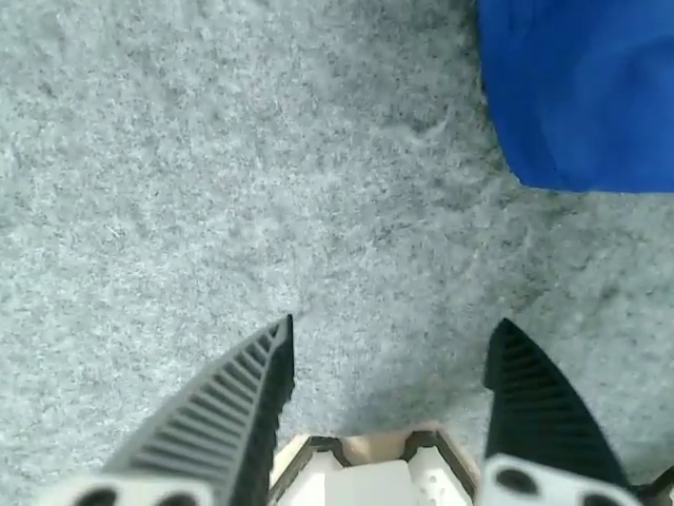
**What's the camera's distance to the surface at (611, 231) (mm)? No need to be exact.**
193 millimetres

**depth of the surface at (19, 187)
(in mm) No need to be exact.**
174 millimetres

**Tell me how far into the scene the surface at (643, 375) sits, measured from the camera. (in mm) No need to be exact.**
229 millimetres

